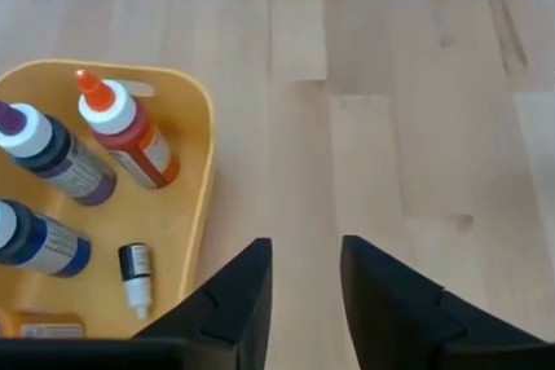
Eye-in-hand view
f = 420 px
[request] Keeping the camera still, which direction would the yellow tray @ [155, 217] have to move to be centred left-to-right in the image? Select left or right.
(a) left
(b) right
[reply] b
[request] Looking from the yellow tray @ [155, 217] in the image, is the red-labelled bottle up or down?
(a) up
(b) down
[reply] a
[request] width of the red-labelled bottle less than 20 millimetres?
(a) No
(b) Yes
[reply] a
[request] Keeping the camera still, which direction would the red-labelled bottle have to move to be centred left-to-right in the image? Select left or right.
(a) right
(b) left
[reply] a
